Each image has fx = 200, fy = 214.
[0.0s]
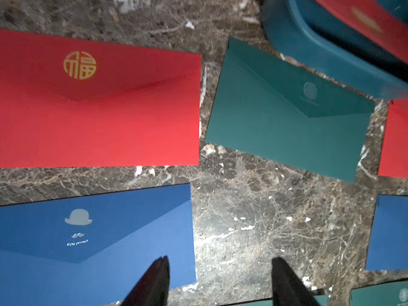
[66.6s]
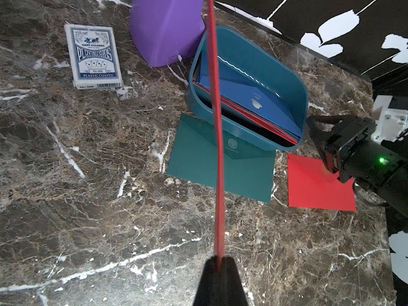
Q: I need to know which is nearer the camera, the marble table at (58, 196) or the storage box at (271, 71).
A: marble table
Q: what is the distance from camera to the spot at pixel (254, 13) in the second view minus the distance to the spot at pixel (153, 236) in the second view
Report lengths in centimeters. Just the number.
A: 17.5
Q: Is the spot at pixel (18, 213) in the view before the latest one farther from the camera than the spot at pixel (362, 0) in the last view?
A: no
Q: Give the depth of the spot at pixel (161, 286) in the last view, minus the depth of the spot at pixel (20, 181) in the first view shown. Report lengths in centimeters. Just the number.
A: 11.9
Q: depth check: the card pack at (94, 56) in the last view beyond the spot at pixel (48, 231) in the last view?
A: yes
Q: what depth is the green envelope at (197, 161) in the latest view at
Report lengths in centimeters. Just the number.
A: 36.9
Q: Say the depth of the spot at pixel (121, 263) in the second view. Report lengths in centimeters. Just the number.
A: 30.0
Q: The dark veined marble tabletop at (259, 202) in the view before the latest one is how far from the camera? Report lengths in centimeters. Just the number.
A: 24.4
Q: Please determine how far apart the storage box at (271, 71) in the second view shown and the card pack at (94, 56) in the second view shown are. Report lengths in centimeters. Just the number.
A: 32.2
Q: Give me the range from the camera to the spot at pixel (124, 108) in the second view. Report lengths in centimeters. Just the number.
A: 34.1
